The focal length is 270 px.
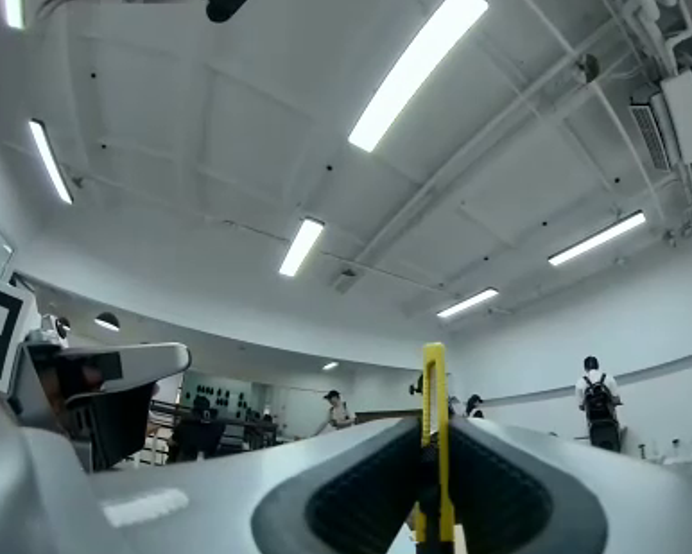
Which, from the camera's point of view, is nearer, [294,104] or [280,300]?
[294,104]

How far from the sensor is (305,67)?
2.137m

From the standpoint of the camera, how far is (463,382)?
5.181 meters

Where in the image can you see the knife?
(431, 441)

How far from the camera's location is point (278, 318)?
4.511 metres

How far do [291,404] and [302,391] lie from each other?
0.370 m

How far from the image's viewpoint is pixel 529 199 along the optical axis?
2640 mm

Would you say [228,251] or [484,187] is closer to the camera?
[484,187]

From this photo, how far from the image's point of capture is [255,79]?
230.8cm

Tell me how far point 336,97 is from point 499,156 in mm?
1632

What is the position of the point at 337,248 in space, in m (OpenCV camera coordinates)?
(-0.133, -0.446, 4.318)

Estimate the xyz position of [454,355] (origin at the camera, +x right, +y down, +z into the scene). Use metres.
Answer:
(2.389, 1.829, 5.641)

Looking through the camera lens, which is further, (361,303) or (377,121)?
(361,303)

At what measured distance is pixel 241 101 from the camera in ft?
8.314

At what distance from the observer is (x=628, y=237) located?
7.810 ft

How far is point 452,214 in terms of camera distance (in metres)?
3.138

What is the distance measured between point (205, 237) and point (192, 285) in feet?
2.643

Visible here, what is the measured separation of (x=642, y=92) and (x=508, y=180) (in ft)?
5.330
